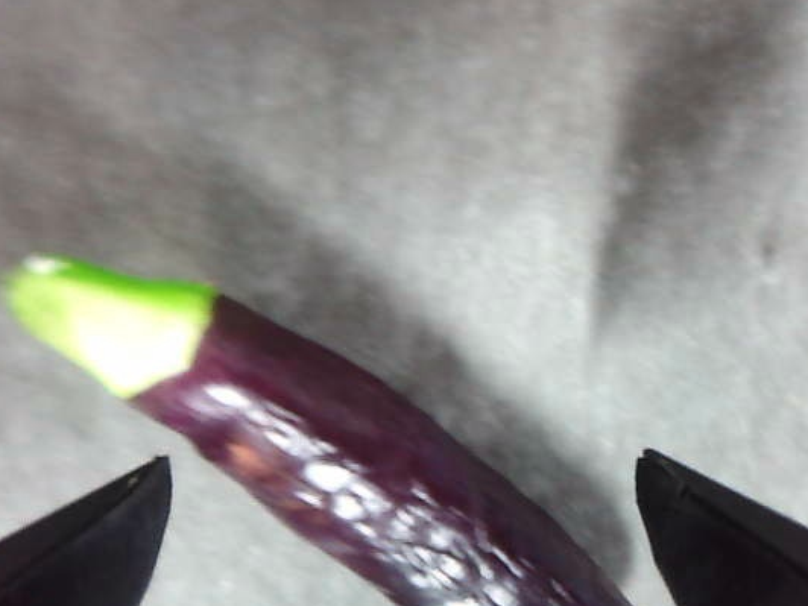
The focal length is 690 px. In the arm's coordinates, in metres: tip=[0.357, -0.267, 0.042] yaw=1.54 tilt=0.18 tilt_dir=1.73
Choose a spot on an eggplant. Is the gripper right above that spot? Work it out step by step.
Eggplant: at (395, 520)
Where the gripper would land: (404, 471)
Gap right in the image ≈ -0.002 m
Gap up in the image ≈ -0.010 m
Image right, in the arm's axes = (cos(yaw), sin(yaw)) = (cos(1.54), sin(1.54)) = (0.031, 1.000)
Image up, in the arm's axes = (-sin(yaw), cos(yaw)) = (-1.000, 0.031)
Move = gap right × image right + gap up × image up = -0.002 × (0.031, 1.000) + (-0.010) × (-1.000, 0.031) = (0.010, -0.002) m
Goal = tip + move = (0.357, -0.267) + (0.010, -0.002) = (0.367, -0.269) m
Length of the move = √(0.010² + (-0.002)²) = 0.010 m
Lined up (within 0.02 m)? 0.010 < 0.02, so yes
